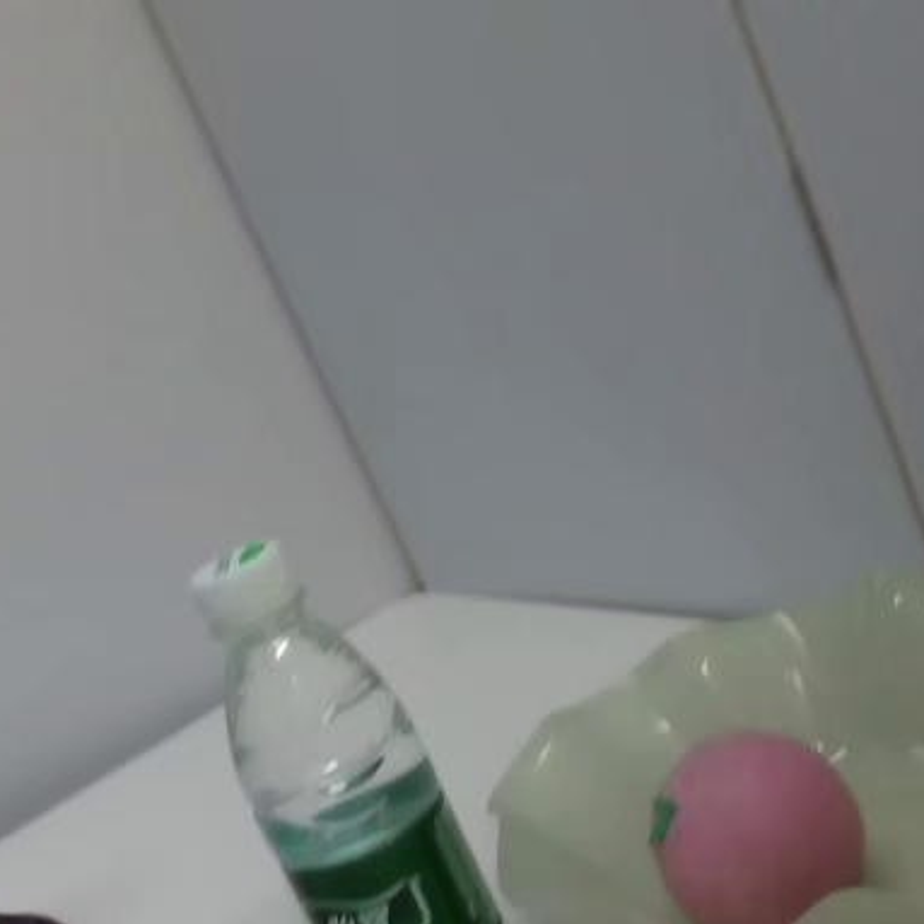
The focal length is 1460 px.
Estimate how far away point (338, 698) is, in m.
0.45
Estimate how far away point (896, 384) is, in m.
0.55
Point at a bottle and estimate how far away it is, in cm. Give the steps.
Position in the image: (334, 770)
Edges: (271, 843), (431, 763)
Apparent span = sqrt((431 - 271)**2 + (843 - 763)**2) = 179 px
Real span ~ 5.7 cm
Distance = focal length * real span / apparent span = 1460 * 5.7 / 179 = 46.5 cm
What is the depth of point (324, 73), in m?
0.76
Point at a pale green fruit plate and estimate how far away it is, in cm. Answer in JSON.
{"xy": [876, 674], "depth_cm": 52.6}
